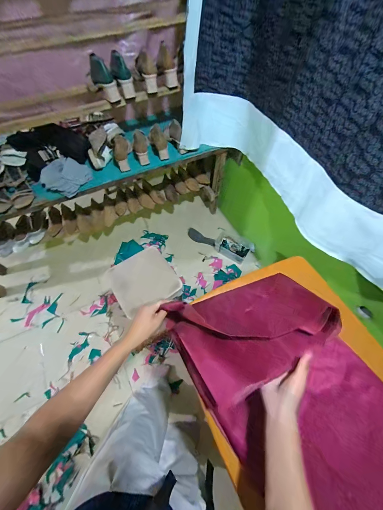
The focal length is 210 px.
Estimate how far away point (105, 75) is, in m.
0.785
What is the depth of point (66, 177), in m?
0.916
